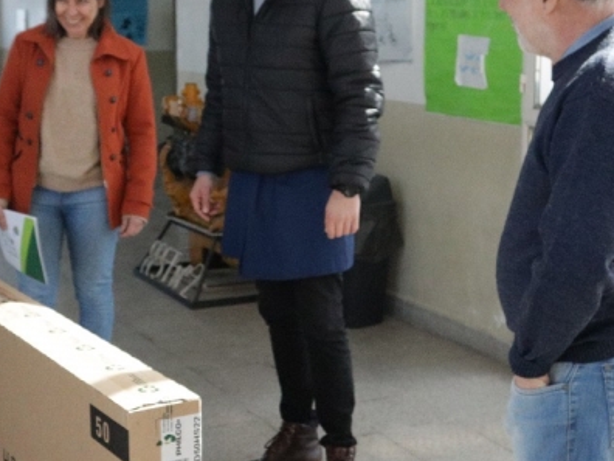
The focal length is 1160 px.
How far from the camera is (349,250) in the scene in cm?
291

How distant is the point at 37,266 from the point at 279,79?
0.76 metres

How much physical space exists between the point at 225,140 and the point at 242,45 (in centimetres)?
25

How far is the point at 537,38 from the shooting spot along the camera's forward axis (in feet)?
5.56

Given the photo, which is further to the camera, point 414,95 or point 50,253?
point 414,95

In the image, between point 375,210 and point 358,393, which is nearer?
point 358,393

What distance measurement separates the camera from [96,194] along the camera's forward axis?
323cm

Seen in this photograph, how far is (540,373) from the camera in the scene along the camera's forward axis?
1.68 meters

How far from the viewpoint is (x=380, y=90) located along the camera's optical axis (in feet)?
9.37

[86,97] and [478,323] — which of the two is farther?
[478,323]

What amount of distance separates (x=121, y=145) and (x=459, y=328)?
1838 millimetres

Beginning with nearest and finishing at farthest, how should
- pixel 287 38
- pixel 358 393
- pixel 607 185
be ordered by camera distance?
pixel 607 185
pixel 287 38
pixel 358 393

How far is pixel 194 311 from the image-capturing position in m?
5.04

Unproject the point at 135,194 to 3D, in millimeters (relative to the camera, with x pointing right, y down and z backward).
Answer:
(-481, -100, -3240)

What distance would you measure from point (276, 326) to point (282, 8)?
0.82 meters

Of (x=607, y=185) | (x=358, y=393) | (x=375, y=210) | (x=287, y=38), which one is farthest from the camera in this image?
(x=375, y=210)

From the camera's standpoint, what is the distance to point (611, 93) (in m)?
1.55

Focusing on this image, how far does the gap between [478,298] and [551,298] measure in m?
2.89

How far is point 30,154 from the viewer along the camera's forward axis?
10.4 ft

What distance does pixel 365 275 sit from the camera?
4.75 meters

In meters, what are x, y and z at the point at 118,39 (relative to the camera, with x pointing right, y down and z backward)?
(-0.52, -0.53, -3.20)

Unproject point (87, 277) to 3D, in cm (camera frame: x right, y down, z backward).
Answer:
(-63, 13, -332)

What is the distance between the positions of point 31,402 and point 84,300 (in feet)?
4.05
